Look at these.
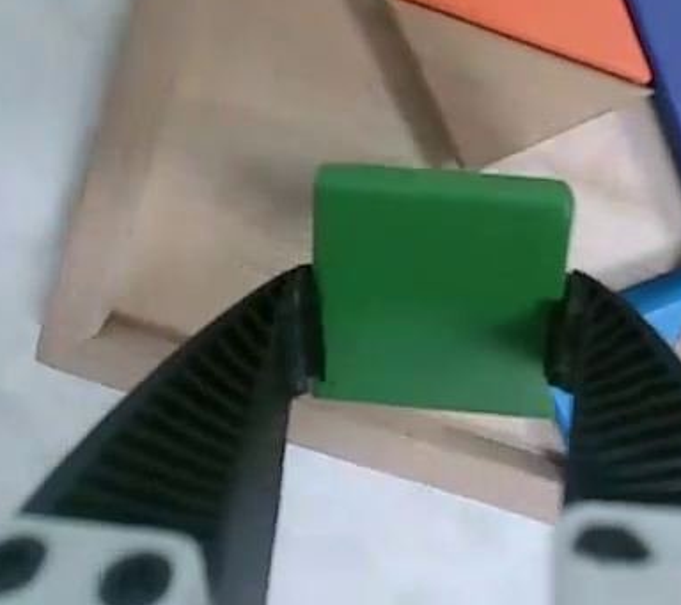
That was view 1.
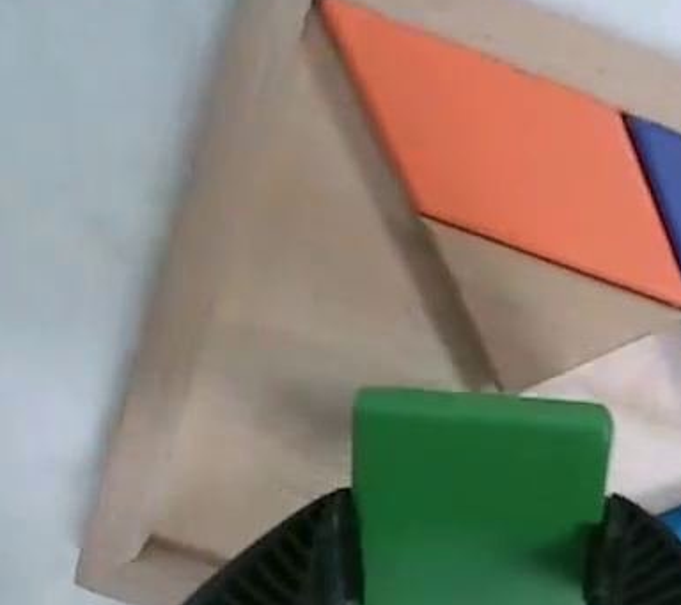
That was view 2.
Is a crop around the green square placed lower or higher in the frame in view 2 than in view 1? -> lower
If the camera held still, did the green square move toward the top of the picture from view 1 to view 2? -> no
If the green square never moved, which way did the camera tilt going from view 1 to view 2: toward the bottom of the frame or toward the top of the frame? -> toward the top of the frame
